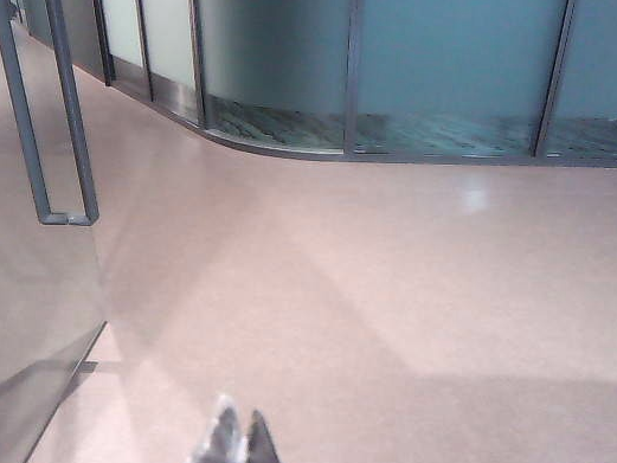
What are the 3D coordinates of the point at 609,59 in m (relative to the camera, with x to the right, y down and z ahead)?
(1.359, -0.778, 2.466)

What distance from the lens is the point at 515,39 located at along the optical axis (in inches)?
95.99

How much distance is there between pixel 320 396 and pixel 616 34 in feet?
7.07

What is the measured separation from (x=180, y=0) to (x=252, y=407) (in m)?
2.21

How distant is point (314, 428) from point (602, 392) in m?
0.70

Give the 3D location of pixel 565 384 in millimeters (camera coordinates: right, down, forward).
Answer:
(621, 369, 1338)

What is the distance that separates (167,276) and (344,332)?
1.990 feet

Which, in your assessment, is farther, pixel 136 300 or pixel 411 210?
pixel 411 210

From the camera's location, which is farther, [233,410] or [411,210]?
[411,210]

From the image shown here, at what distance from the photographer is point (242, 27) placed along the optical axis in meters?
2.53

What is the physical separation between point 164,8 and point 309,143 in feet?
3.54

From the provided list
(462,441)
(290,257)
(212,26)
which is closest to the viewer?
(462,441)

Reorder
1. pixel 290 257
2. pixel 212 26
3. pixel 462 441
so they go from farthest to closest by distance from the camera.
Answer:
1. pixel 212 26
2. pixel 290 257
3. pixel 462 441

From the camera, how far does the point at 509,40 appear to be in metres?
2.44

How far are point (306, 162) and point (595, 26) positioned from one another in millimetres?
1415

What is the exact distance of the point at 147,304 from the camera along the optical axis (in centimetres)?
158.3

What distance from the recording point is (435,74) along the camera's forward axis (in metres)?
2.53

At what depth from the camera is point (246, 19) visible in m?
2.50

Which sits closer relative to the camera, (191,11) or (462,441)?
(462,441)

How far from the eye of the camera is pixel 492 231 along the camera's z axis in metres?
2.05

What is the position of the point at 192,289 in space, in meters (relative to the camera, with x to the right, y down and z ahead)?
(-0.359, 0.180, 1.657)

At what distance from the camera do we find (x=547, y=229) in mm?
2081

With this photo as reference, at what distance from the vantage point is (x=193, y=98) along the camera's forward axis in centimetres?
294.4
